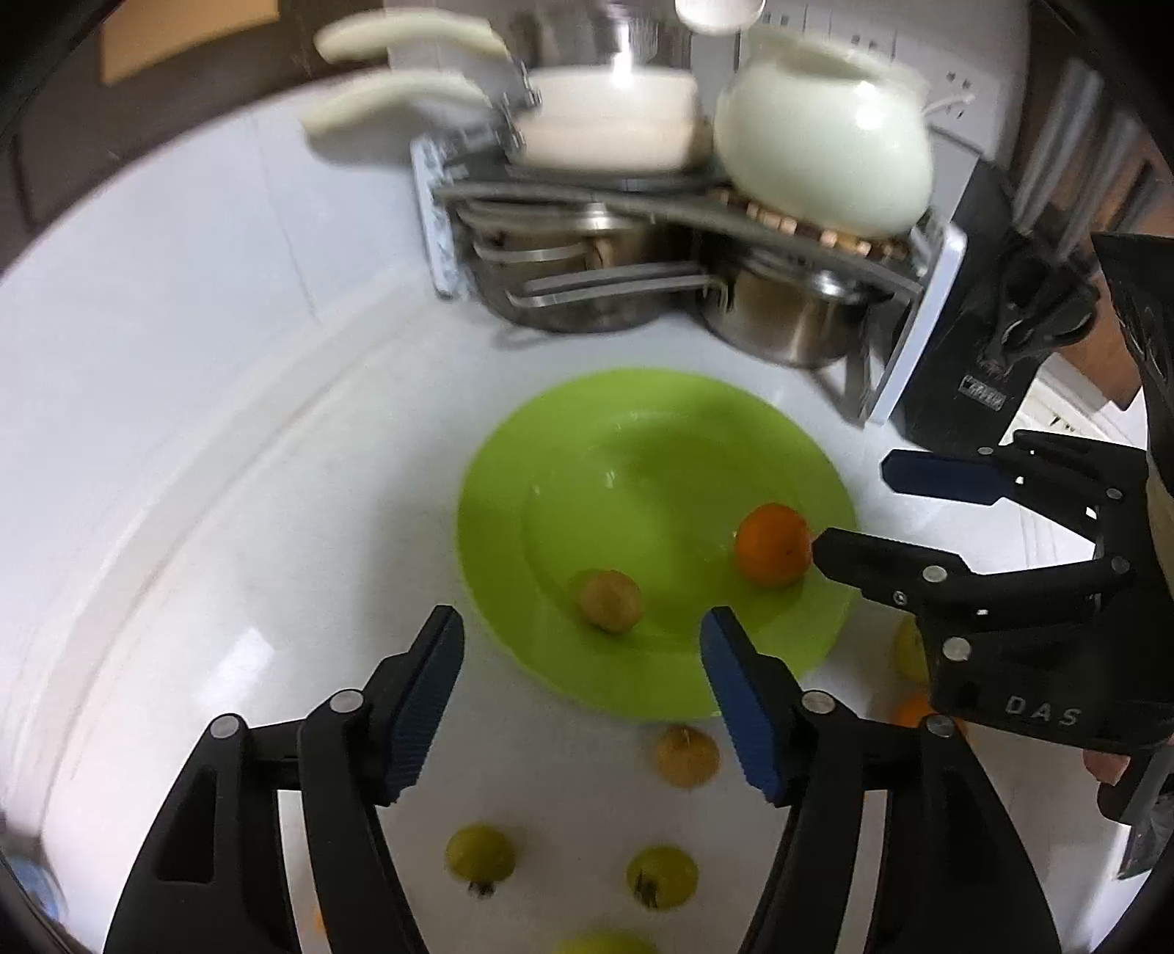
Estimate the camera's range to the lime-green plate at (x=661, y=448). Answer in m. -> 0.275 m or so.
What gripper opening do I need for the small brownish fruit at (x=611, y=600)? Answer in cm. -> Just about 3.1 cm.
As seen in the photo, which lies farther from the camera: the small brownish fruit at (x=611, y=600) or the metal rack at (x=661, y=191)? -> The metal rack.
